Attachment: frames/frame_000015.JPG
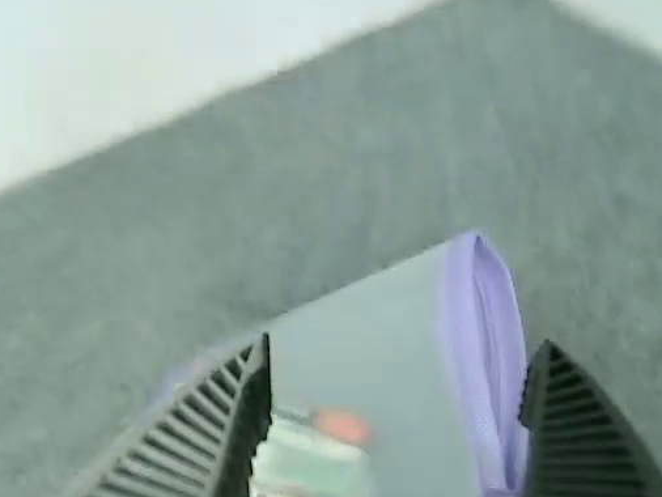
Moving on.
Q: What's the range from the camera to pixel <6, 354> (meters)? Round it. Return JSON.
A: {"result_m": 0.37}
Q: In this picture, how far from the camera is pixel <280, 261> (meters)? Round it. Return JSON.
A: {"result_m": 0.42}
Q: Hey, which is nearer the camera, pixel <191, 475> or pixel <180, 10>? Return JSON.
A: {"result": "pixel <191, 475>"}
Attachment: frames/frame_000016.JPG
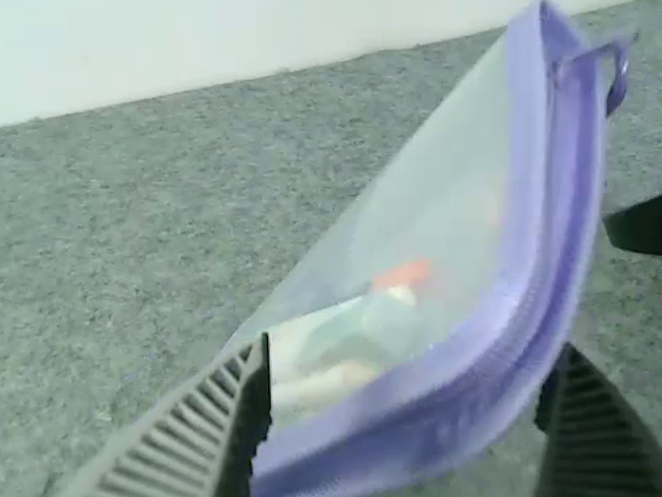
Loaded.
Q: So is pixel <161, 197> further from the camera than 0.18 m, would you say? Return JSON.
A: {"result": true}
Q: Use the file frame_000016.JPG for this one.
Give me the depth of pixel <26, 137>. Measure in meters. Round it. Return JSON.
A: {"result_m": 0.44}
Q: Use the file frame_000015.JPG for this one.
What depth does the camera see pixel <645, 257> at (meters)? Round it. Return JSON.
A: {"result_m": 0.44}
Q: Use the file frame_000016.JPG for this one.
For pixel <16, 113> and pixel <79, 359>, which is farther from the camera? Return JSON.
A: {"result": "pixel <16, 113>"}
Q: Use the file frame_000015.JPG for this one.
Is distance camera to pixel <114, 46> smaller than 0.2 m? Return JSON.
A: {"result": false}
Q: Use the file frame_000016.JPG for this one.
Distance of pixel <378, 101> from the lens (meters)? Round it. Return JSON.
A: {"result_m": 0.50}
